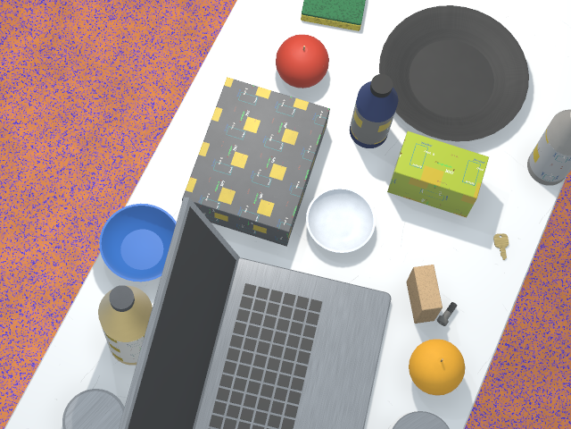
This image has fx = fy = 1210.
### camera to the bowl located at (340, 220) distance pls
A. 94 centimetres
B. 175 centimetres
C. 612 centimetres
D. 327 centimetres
B

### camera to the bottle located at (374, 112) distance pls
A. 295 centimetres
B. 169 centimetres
B

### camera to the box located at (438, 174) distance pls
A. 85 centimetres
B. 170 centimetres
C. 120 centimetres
B

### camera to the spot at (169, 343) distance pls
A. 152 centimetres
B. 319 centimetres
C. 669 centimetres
A

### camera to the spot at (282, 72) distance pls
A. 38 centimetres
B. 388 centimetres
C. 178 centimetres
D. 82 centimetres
C

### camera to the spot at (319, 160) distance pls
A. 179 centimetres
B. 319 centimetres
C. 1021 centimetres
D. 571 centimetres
A

